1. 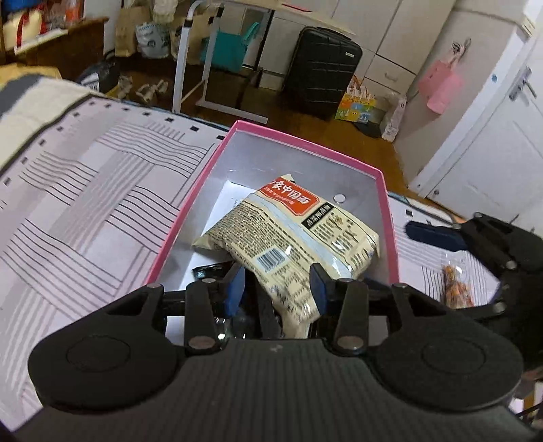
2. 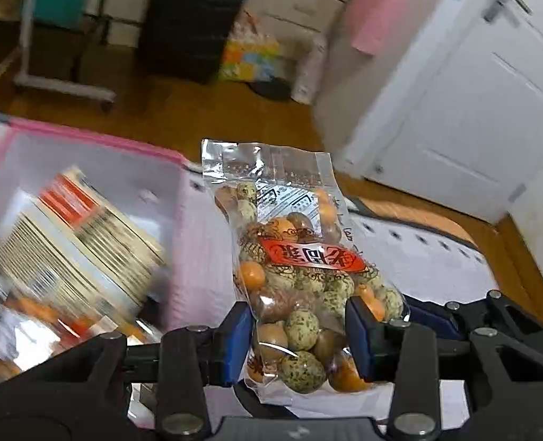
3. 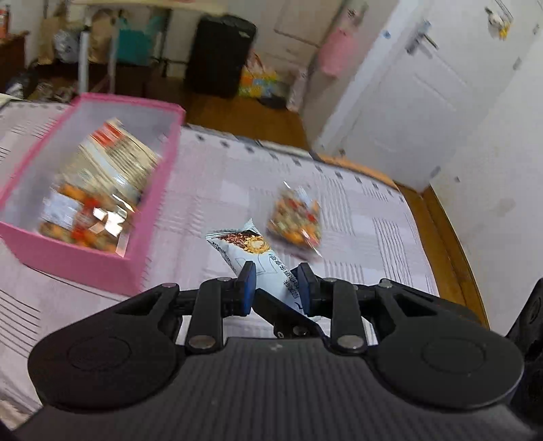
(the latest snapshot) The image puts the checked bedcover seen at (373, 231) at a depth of 50.9 cm.
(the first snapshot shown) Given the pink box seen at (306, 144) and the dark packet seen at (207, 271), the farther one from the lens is the pink box.
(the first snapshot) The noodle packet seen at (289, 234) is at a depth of 23.8 cm.
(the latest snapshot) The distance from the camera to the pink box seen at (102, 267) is 21.1 cm.
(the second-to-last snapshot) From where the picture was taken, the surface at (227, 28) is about 142.6 cm away.
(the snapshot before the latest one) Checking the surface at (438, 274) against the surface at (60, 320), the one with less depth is the surface at (60, 320).
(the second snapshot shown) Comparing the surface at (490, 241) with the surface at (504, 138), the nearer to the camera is the surface at (504, 138).
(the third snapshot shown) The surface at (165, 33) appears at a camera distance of 115.0 cm.
